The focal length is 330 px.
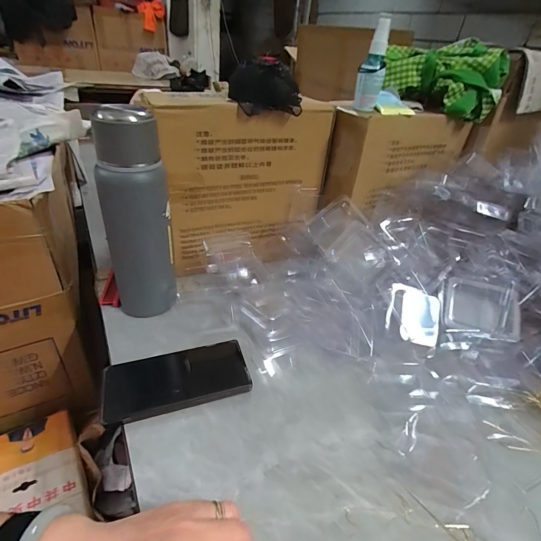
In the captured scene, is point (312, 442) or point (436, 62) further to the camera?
point (436, 62)

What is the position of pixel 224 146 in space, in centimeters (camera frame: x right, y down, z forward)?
(-6.7, -18.0, 48.2)

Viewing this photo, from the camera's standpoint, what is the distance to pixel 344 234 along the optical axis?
20.36 inches

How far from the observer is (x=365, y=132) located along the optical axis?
0.497 metres

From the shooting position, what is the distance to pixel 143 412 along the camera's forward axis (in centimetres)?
35.8

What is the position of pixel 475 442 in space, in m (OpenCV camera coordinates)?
(0.232, 0.195, 0.376)

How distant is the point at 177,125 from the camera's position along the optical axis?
440 mm

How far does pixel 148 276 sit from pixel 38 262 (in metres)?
0.155

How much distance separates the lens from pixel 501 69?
1.745 ft

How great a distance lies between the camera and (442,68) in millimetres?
557

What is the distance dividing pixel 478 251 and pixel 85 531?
596 mm

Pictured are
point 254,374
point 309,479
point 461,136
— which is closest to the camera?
point 309,479

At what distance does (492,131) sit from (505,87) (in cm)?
7.1

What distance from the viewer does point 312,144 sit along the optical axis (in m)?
0.536

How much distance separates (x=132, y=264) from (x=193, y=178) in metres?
0.168

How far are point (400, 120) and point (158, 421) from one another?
1.781ft

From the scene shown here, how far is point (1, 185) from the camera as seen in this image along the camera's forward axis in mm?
473

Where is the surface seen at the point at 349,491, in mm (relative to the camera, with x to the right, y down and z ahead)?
(76, 214, 321)

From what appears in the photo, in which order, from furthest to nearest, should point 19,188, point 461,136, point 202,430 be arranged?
point 461,136, point 19,188, point 202,430

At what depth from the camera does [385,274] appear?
0.542 metres

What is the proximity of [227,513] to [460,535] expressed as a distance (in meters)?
0.216

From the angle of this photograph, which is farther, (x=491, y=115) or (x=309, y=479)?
(x=491, y=115)
